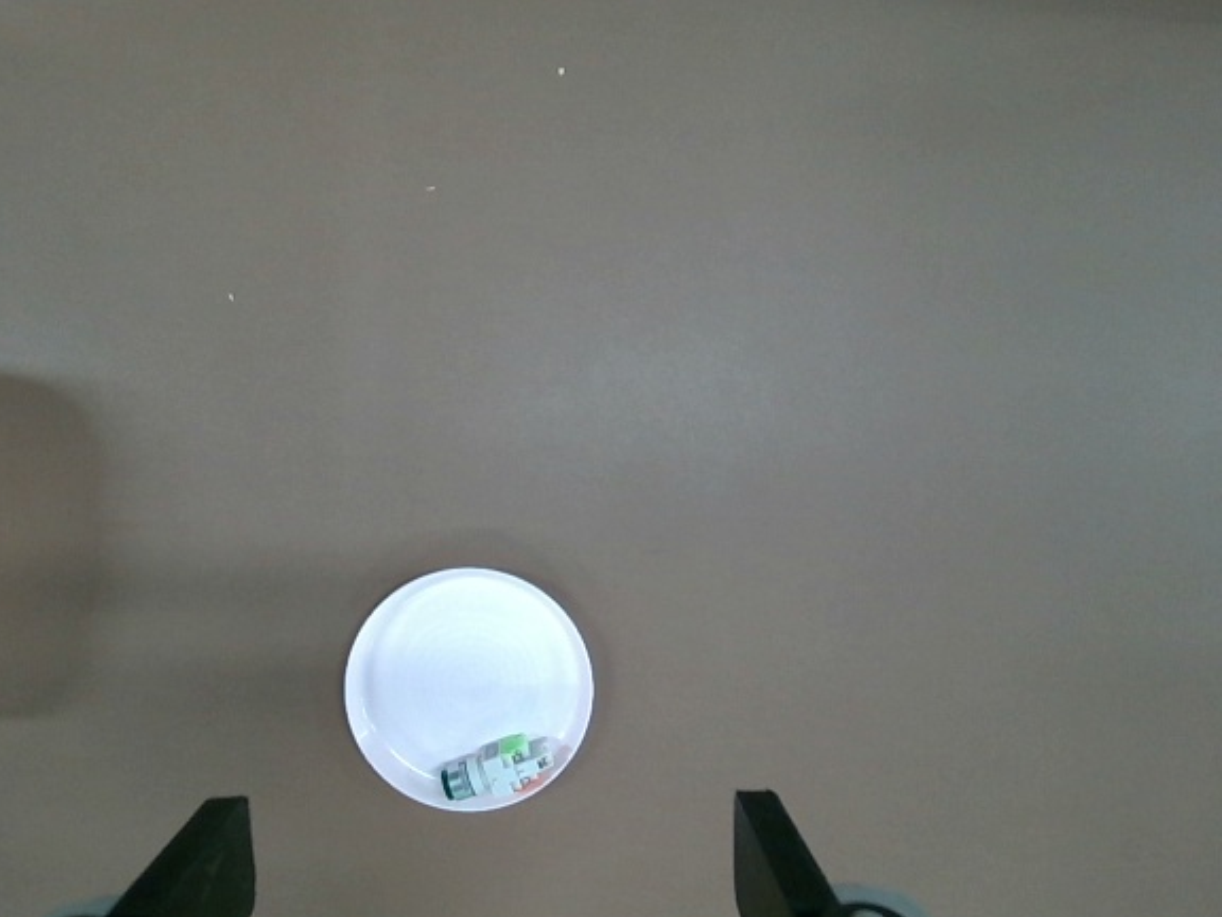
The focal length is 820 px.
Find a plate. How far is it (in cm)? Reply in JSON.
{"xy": [469, 661], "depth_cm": 62.4}
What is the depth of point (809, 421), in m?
0.62
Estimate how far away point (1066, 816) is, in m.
0.65
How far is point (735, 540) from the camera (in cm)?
62.9
